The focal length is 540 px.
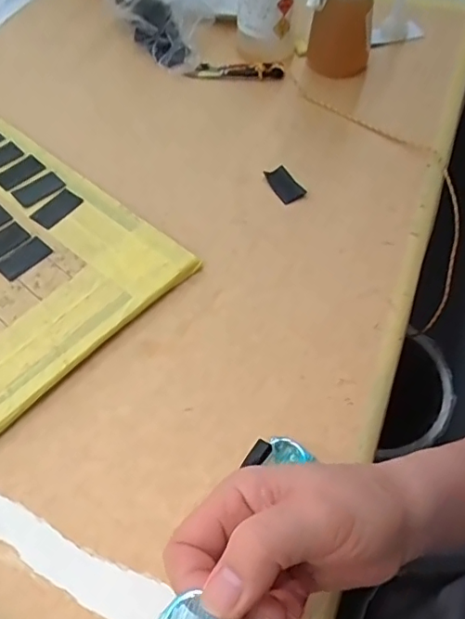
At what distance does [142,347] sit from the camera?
399mm

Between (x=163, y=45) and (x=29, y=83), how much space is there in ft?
0.492

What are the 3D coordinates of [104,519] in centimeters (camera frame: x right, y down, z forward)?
(-7.9, 12.9, 32.5)

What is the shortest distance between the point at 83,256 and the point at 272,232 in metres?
0.158

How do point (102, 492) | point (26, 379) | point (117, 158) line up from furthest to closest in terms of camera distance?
1. point (117, 158)
2. point (26, 379)
3. point (102, 492)

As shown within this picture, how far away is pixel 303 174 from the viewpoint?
50.2 centimetres

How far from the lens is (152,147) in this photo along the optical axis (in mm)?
534

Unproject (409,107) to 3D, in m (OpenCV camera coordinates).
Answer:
(0.214, -0.244, 0.657)

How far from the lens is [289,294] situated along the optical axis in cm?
42.7

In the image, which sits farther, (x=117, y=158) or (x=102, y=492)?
(x=117, y=158)

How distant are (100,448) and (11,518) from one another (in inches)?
2.61

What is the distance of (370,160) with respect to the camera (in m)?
0.515

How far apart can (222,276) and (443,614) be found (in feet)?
0.949

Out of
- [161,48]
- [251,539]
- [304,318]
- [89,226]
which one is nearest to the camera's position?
[251,539]

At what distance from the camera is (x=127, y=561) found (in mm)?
310

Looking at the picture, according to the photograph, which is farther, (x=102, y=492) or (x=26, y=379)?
(x=26, y=379)

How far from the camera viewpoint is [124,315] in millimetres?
398

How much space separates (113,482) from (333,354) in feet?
0.583

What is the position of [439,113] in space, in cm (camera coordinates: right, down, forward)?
(23.8, -22.5, 62.4)

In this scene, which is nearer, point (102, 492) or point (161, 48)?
point (102, 492)

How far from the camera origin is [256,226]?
1.534 feet

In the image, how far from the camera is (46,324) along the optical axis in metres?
0.398
